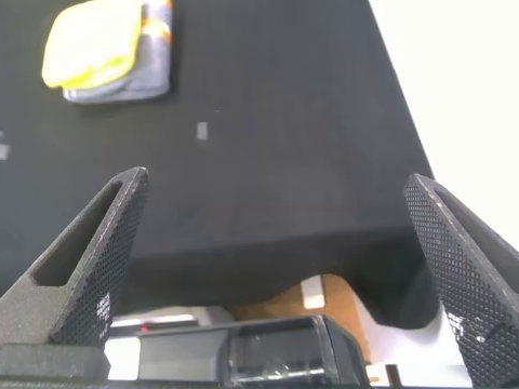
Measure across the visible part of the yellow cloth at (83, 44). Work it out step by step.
Physical span ≈ 13.6 cm
Edge pixels: (47, 44), (136, 44)
Span in pixels = 136 − 47 = 89 px
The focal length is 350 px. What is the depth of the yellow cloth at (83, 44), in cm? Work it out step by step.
Distance = focal length × physical span ÷ span in pixels = 350 × 13.6 ÷ 89 = 53.5 cm
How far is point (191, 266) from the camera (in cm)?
44.6
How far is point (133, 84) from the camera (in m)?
0.530
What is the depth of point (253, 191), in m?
0.456
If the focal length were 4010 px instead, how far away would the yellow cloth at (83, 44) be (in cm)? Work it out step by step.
Distance = focal length × physical span ÷ span in pixels = 4010 × 13.6 ÷ 89 = 612.8 cm
